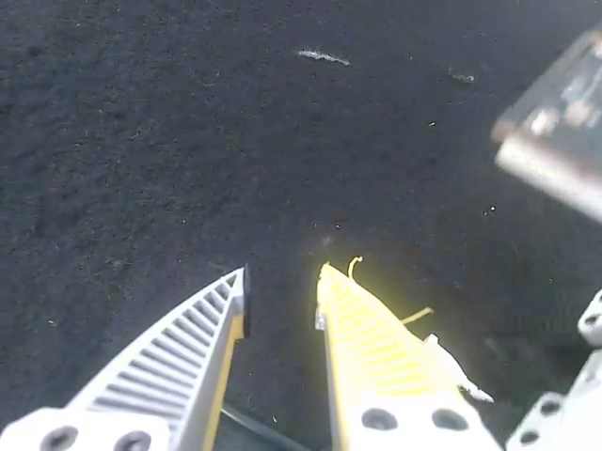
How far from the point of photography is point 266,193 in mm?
210

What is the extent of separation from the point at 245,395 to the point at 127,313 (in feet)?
0.18

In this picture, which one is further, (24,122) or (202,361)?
(24,122)

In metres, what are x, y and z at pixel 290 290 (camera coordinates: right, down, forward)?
(0.000, 0.032, 0.188)

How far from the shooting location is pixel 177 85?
0.23m

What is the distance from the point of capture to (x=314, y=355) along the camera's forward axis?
17.6 centimetres

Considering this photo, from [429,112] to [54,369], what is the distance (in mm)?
233

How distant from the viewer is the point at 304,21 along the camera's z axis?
11.06 inches

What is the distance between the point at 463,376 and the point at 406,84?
0.17 meters

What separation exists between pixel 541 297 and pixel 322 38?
19.6cm

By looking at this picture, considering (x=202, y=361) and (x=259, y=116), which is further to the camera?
(x=259, y=116)

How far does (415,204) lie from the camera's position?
0.737ft

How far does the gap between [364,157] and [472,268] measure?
7.9cm

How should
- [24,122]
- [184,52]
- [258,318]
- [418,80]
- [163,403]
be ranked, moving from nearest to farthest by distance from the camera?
1. [163,403]
2. [258,318]
3. [24,122]
4. [184,52]
5. [418,80]

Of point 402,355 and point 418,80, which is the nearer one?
point 402,355

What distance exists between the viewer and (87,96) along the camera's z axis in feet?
0.71

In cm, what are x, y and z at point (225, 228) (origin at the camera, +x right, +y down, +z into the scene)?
(-3.0, 0.5, 19.6)

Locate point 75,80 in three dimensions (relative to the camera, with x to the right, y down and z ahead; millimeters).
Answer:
(-109, -71, 219)

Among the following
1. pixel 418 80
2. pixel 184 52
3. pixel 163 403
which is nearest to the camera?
pixel 163 403

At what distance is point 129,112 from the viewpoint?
0.22 m

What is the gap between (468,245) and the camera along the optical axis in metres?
0.22

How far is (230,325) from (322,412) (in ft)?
0.27

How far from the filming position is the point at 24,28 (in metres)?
0.23
